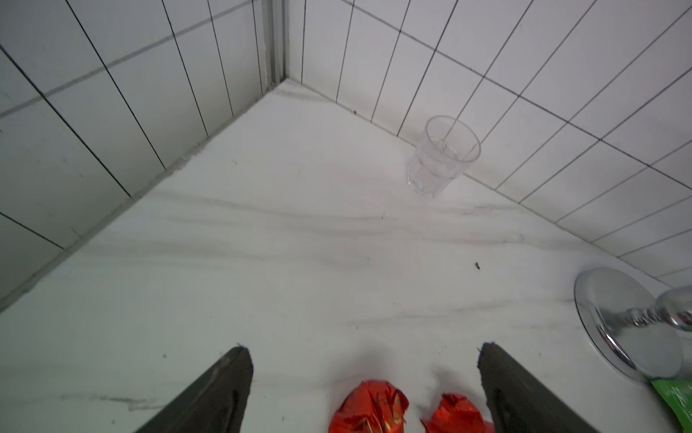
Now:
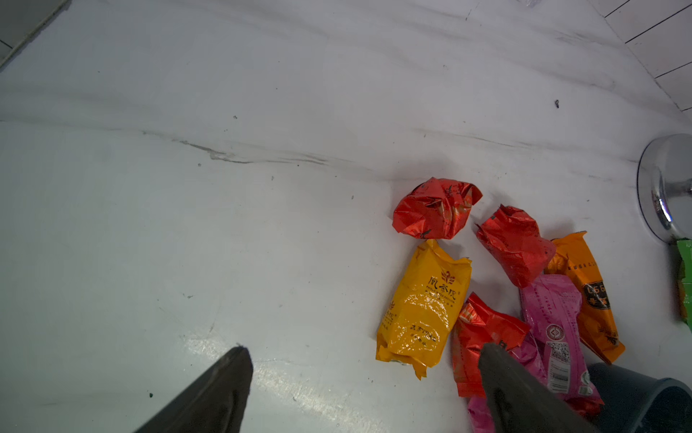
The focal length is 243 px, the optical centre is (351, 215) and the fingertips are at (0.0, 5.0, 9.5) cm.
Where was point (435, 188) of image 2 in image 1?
[363, 399]
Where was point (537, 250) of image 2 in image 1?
out of view
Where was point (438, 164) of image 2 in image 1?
[373, 354]
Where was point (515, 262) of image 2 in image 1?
out of view
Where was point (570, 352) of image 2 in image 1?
out of view
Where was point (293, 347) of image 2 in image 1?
out of view
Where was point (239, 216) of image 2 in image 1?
out of view
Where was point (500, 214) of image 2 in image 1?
[445, 404]
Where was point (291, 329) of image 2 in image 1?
out of view
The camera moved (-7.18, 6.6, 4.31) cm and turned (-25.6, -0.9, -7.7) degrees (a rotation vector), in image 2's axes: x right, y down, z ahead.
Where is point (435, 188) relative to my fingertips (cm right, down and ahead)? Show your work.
Same point in image 1: (363, 399)
Lens distortion: small
Without the rotation = (363, 399) rotated by (25.6, 0.9, 7.7) degrees = (351, 265)
Parallax in x = 351 - 435 = -84 px
Pixels from centre = 351 - 351 = 0 px
Depth = (focal length * move right - pixels from centre * move ahead) / parallax = (243 * (-7.18) - 0 * 4.31) / (-84) = (-1744.74 - 0) / (-84) = -1744.74 / (-84) = 20.8 cm
Right of the camera = (x - centre x) * depth / focal length = (435 - 351) * 20.8 / 243 = 7.2 cm
Down from the camera = (y - centre y) * depth / focal length = (188 - 215) * 20.8 / 243 = -2.3 cm
Offset = (right, down, depth) - fingertips = (7.2, -2.3, 20.8) - (0.0, 5.0, 9.5) = (7.2, -7.3, 11.3) cm
If I closed now, would that point be between the fingertips? no
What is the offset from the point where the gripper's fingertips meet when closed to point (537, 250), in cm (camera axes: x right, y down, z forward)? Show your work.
Same point in image 1: out of view, so can't triangulate
Depth: about 22.8 cm
Right of the camera: about 17.5 cm
Down from the camera: about 3.1 cm
Offset = (right, down, depth) - fingertips = (17.5, 3.1, 22.8) - (0.0, 5.0, 9.5) = (17.5, -1.9, 13.3) cm
If I closed now, would that point be between the fingertips? no
